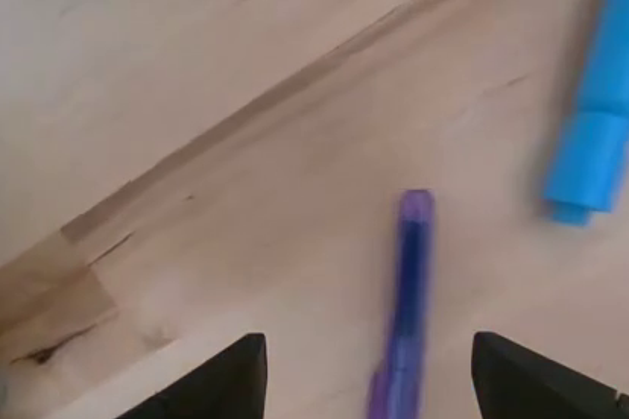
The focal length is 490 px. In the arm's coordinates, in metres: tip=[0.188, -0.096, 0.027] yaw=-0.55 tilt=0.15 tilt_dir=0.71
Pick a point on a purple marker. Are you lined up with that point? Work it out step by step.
Purple marker: pixel (400, 333)
Going straight down, the gripper lands at: (355, 305)
Error right in the image ≈ 0.013 m
Error up in the image ≈ -0.007 m
Image right, in the arm's axes = (cos(yaw), sin(yaw)) = (cos(-0.55), sin(-0.55)) = (0.853, -0.523)
Image up, in the arm's axes = (-sin(yaw), cos(yaw)) = (0.523, 0.853)
Move = error right * image right + error up * image up = 0.013 * (0.853, -0.523) + (-0.007) * (0.523, 0.853) = (0.007, -0.013) m
New position = tip + move = (0.188, -0.096) + (0.007, -0.013) = (0.195, -0.109) m
Length of the move = sqrt(0.007^2 + (-0.013)^2) = 0.015 m
Lined up (within 0.02 m)? 0.015 < 0.02, so yes
